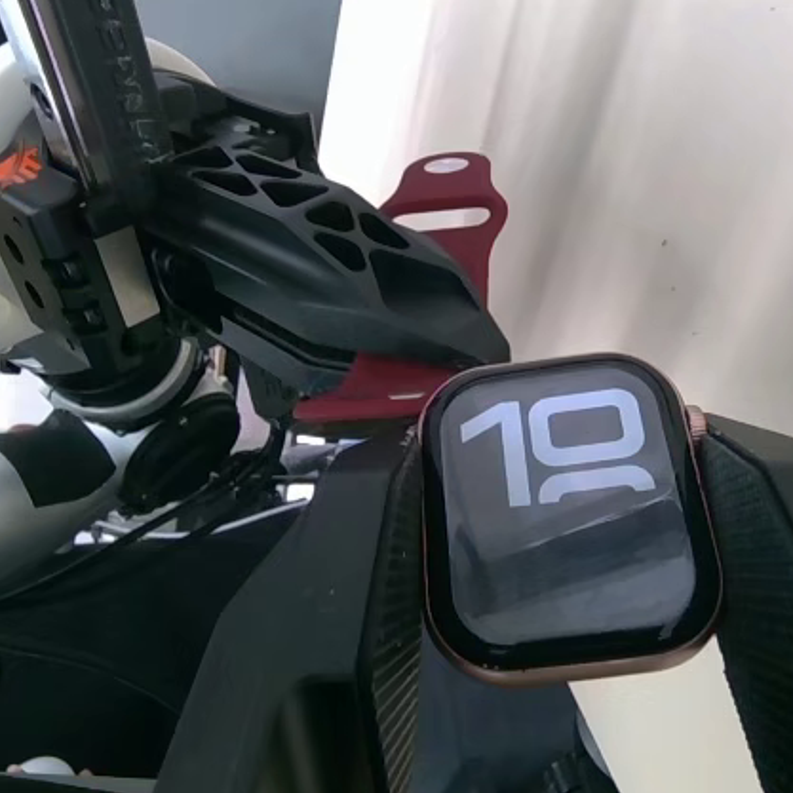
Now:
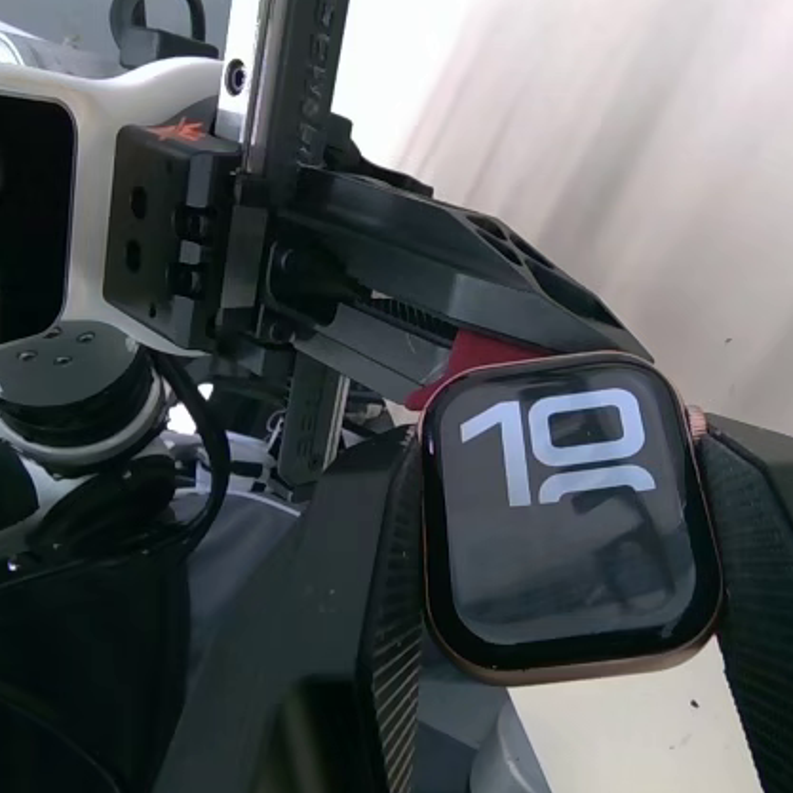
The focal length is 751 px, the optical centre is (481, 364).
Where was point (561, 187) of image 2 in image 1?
[534, 124]
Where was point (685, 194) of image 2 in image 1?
[632, 101]
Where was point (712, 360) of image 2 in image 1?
[672, 260]
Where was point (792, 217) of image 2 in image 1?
[721, 97]
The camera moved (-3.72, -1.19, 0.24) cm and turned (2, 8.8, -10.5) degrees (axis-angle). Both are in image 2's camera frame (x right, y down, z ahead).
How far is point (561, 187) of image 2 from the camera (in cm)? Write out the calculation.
Same point in image 1: (534, 124)
Lens distortion: small
With the camera's turn undone = (534, 124) rotated by (-2, -8.8, 10.5) degrees = (459, 156)
Parallax in x = 459 - 561 = -102 px
Pixels from centre = 459 - 481 = -22 px
Depth = (focal length · move right - pixels from centre · move ahead) / parallax = (751 · (-3.72) - (-22) · 0.24) / (-102) = (-2793.72 - (-5.28)) / (-102) = -2788.44 / (-102) = 27.3 cm
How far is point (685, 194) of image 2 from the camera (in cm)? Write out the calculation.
Same point in image 1: (632, 101)
Lens distortion: small
With the camera's turn undone = (632, 101) rotated by (-2, -8.8, 10.5) degrees = (556, 156)
Parallax in x = 556 - 685 = -129 px
Pixels from centre = 556 - 481 = 75 px
Depth = (focal length · move right - pixels from centre · move ahead) / parallax = (751 · (-3.72) - 75 · 0.24) / (-129) = (-2793.72 - 18) / (-129) = -2811.72 / (-129) = 21.8 cm
